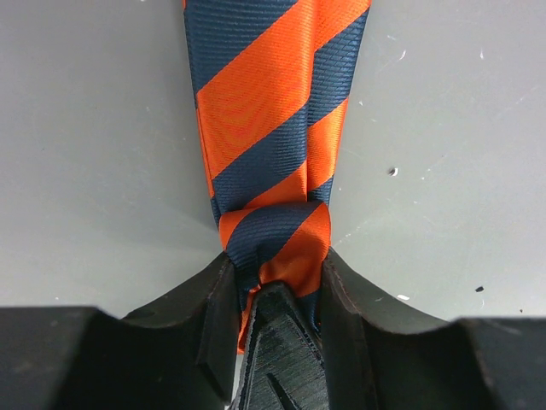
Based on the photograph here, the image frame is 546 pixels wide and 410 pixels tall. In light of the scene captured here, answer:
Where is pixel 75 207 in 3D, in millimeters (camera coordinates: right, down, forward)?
(-80, 1, 131)

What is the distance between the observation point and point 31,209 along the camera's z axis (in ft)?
0.427

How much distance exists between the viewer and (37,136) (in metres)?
0.111

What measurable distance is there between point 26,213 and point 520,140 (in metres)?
0.197

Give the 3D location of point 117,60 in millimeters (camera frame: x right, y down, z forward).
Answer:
(-48, -43, 98)

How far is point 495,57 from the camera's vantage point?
0.107 metres

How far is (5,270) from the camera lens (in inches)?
5.92

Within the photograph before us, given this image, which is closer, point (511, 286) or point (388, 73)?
point (388, 73)

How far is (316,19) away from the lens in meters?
0.089

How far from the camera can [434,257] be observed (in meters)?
0.171

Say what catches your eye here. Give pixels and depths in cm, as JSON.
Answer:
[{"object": "strip", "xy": [273, 111], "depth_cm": 10.1}, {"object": "small coil", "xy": [277, 235], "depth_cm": 11.5}]

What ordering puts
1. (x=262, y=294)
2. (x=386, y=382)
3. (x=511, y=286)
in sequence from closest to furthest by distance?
1. (x=386, y=382)
2. (x=262, y=294)
3. (x=511, y=286)

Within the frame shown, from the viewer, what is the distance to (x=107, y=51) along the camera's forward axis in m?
0.096

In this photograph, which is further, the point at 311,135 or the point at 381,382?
the point at 311,135

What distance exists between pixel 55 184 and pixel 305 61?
0.102m

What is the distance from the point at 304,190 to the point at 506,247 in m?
0.124

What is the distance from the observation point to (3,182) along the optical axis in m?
0.121

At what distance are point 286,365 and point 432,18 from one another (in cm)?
13.1
